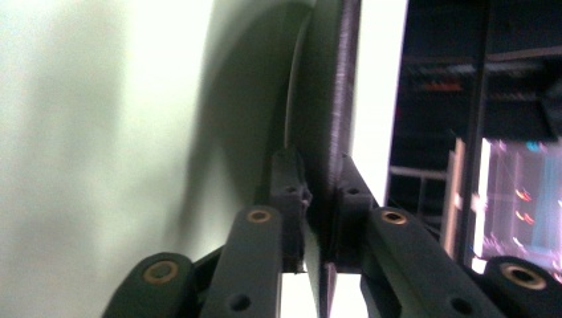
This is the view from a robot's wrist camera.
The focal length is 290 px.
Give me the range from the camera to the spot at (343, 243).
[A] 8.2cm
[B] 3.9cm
[A] 8.2cm
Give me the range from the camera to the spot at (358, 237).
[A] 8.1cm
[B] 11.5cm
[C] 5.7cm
[A] 8.1cm
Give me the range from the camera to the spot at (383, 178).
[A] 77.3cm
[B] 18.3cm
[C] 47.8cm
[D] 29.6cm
[C] 47.8cm
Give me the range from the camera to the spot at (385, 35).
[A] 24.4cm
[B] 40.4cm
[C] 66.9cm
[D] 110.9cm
[B] 40.4cm
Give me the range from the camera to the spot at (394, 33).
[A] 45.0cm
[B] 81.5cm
[A] 45.0cm
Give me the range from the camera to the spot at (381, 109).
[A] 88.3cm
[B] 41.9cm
[B] 41.9cm
